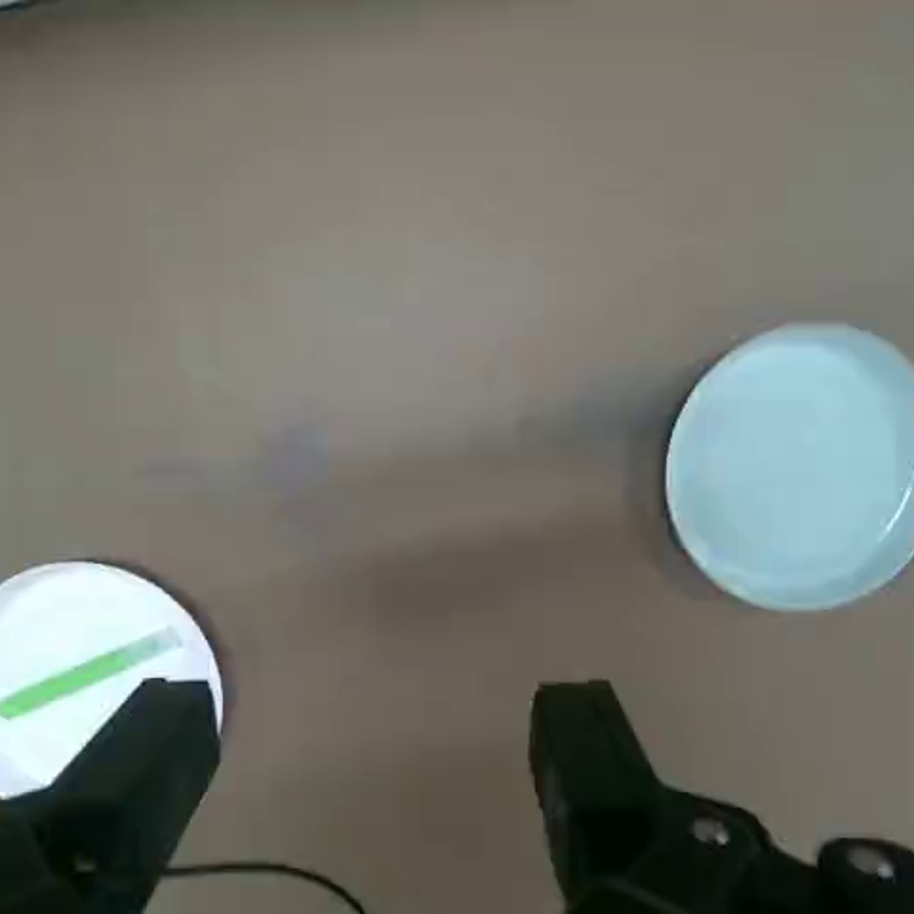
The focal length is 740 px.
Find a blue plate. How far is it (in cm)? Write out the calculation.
Position in the image: (806, 469)
Edges: (808, 324), (808, 610)
Apparent size = 610 - 324 = 286 px
Physical size: about 18.6 cm
Distance = focal length * physical size / apparent size = 740 * 18.6 / 286 = 48.1 cm
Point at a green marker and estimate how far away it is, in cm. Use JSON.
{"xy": [90, 675], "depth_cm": 49.7}
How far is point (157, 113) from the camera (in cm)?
46.4
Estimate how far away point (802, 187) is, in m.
0.470
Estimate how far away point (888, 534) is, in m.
0.483
